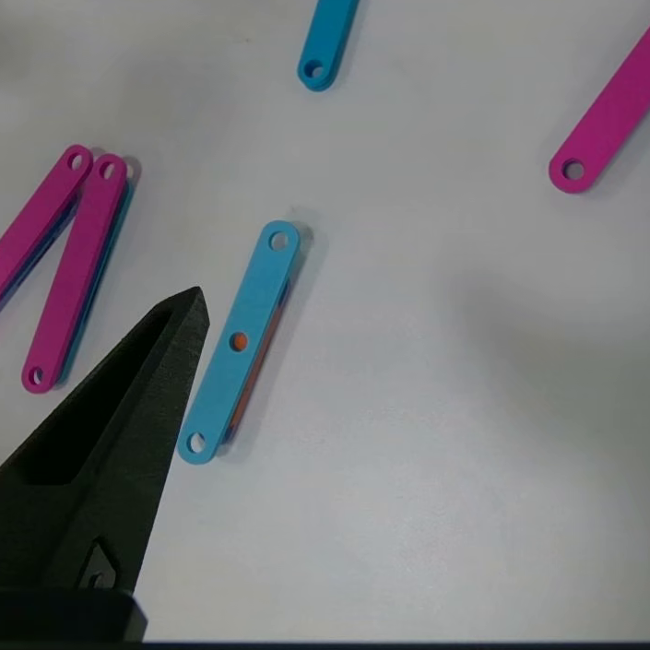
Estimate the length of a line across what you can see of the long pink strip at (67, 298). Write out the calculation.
True span ~ 12.8 cm
Endpoints: (36, 392), (115, 155)
Span in pixels = sqrt((115 - 36)**2 + (392 - 155)**2) = 250 px
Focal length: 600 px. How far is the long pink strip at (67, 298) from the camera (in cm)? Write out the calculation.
Depth = focal length * true span / span in pixels = 600 * 12.8 / 250 = 30.7 cm
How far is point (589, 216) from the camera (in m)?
0.26
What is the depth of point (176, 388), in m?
0.11
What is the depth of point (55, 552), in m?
0.07
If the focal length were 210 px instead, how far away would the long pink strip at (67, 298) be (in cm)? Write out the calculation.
Depth = focal length * true span / span in pixels = 210 * 12.8 / 250 = 10.8 cm
